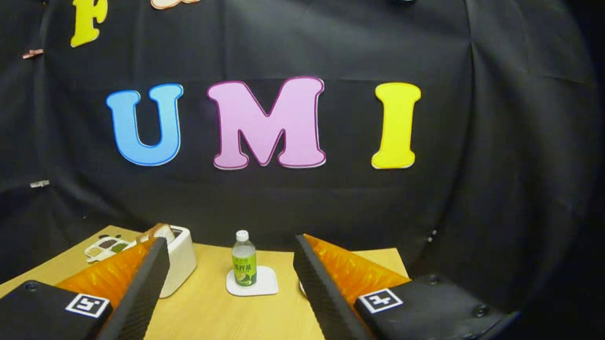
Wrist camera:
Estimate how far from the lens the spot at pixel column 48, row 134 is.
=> around 0.783 meters
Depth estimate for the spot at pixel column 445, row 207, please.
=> around 0.945 meters
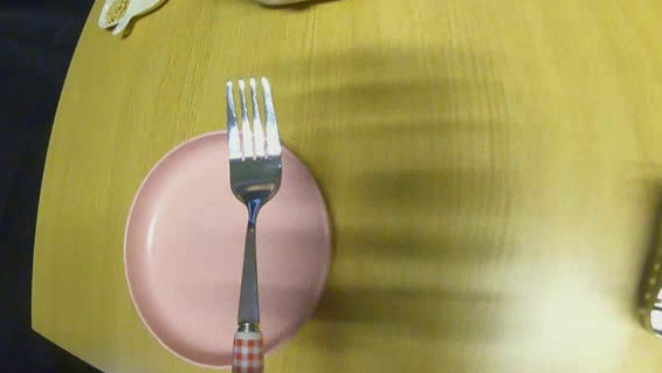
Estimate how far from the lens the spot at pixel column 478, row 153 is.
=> around 0.253 meters
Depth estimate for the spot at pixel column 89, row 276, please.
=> around 0.386 meters
